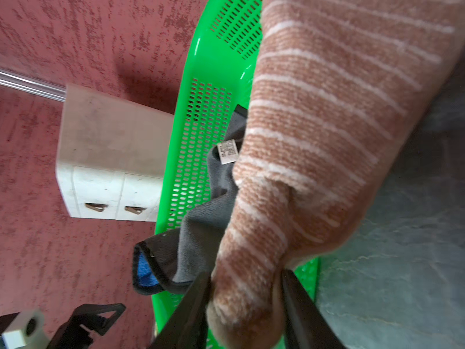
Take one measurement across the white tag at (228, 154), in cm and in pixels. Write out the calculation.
Real span ~ 2.5 cm
Edge pixels: (225, 141), (231, 162)
Span in pixels = sqrt((231 - 225)**2 + (162 - 141)**2) = 22 px
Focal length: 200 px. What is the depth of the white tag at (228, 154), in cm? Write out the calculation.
Depth = focal length * real span / span in pixels = 200 * 2.5 / 22 = 22.7 cm
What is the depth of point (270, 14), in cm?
10.4
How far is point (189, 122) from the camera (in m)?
0.336
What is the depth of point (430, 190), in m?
0.120
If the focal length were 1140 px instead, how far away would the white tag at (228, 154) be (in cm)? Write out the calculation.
Depth = focal length * real span / span in pixels = 1140 * 2.5 / 22 = 129.5 cm
